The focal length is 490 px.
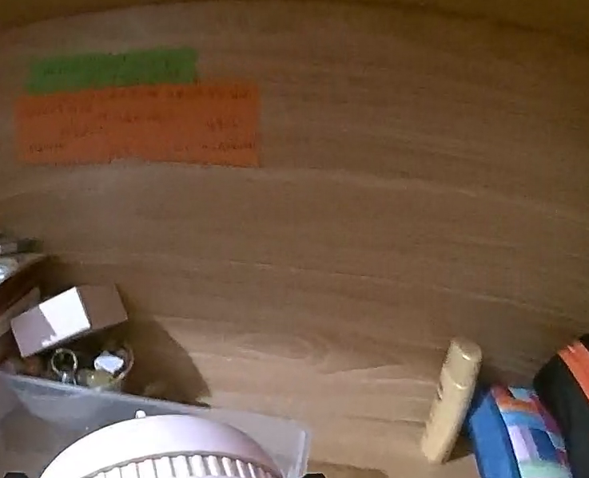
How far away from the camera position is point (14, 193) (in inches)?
15.25

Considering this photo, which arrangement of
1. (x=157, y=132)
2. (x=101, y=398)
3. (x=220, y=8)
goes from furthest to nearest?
(x=157, y=132), (x=220, y=8), (x=101, y=398)

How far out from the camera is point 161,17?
0.344m

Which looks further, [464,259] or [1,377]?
[464,259]

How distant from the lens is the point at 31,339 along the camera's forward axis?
1.109ft

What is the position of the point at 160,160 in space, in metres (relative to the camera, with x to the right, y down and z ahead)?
(-0.101, -0.064, 0.376)

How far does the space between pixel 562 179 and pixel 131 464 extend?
381 millimetres

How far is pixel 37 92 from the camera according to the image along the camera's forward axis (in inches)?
14.27

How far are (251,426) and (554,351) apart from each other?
280mm

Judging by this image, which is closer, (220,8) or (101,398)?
(101,398)

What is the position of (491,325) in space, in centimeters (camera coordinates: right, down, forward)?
(16.8, 6.2, 39.0)

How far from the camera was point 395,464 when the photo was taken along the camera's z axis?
365mm

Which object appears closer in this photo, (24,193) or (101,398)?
(101,398)

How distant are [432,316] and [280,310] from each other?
12.6 cm

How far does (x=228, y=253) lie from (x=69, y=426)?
0.600 ft

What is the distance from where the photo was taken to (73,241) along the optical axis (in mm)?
397

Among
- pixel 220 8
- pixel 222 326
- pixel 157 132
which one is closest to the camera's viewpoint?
pixel 220 8

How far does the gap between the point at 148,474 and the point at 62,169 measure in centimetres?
36.2

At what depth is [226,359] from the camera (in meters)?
0.415

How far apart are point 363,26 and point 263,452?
32.0 cm

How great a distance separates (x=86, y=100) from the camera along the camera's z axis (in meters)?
0.364

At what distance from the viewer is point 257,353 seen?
412 mm

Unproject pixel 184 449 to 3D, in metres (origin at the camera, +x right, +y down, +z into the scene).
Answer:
(-0.020, 0.038, 0.083)
